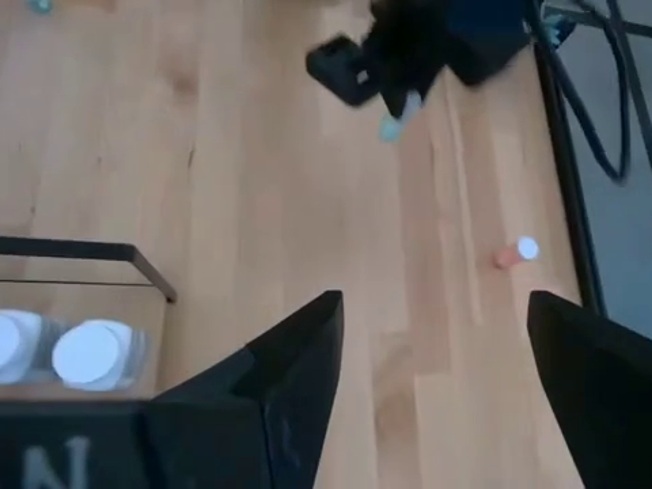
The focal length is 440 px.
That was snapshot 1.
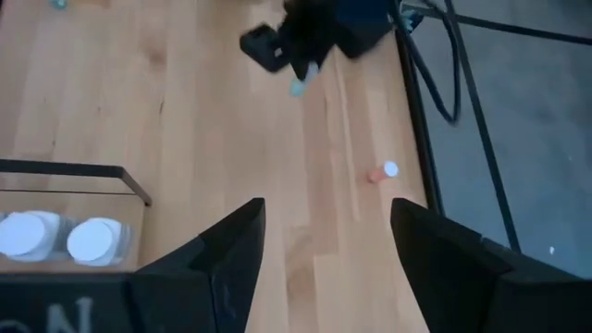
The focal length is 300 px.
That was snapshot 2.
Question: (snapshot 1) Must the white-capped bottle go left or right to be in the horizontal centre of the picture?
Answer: right

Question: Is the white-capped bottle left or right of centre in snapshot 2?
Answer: left

